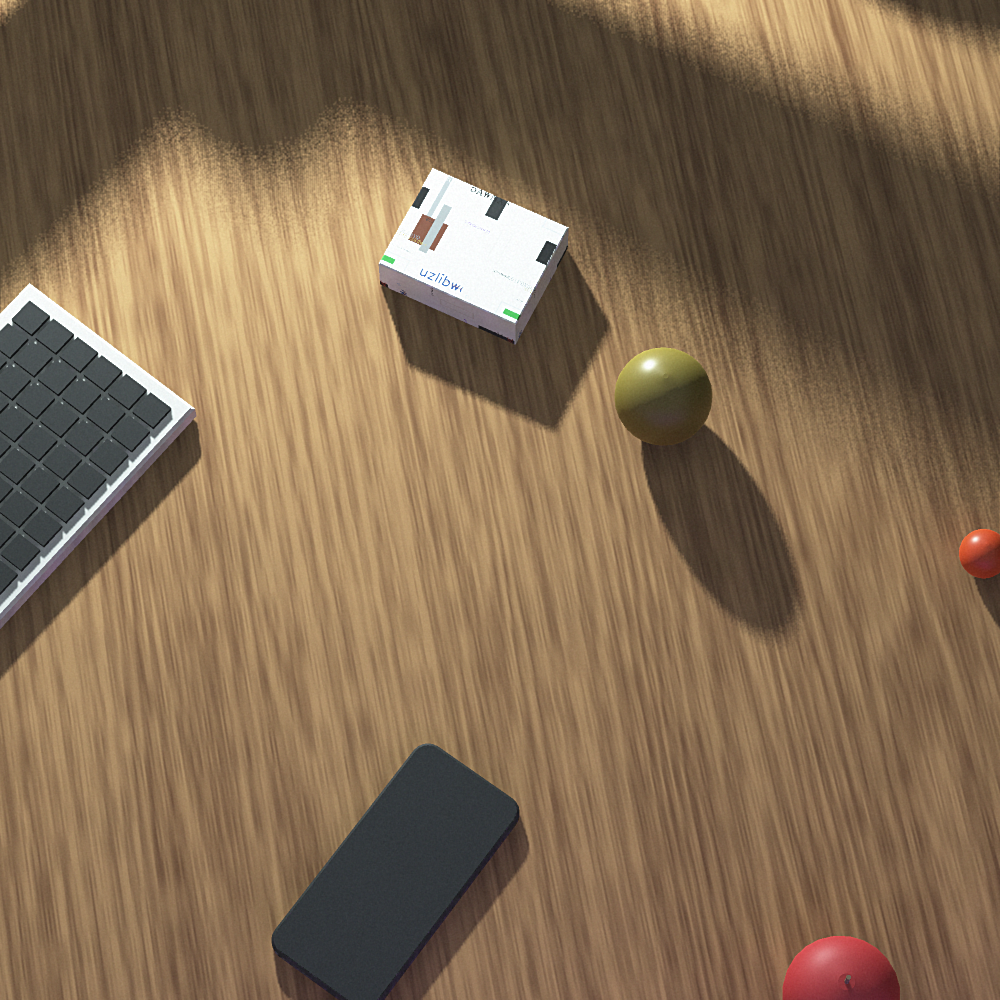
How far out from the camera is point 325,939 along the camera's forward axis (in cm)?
172.2

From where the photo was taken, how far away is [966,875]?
174.5 centimetres

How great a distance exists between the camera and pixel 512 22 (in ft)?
6.408

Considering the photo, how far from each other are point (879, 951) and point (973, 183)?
495 mm

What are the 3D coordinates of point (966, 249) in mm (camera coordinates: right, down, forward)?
(280, -150, 1893)

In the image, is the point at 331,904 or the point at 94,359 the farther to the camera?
the point at 94,359

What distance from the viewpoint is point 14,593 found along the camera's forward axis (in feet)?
5.884

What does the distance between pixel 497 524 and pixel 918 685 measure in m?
0.258

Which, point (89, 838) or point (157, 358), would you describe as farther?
point (157, 358)

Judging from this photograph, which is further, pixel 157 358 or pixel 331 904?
pixel 157 358

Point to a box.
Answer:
[473,256]

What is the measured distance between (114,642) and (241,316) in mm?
216

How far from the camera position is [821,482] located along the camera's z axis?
183.5 centimetres

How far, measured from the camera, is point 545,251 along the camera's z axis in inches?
73.25

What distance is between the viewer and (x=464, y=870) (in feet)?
5.700

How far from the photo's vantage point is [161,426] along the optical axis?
183.3 cm

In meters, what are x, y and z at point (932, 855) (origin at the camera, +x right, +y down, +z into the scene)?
(0.240, 0.197, 1.749)

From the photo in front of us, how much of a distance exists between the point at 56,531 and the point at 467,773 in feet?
0.903

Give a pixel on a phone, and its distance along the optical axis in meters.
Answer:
[395, 876], 1.736 meters
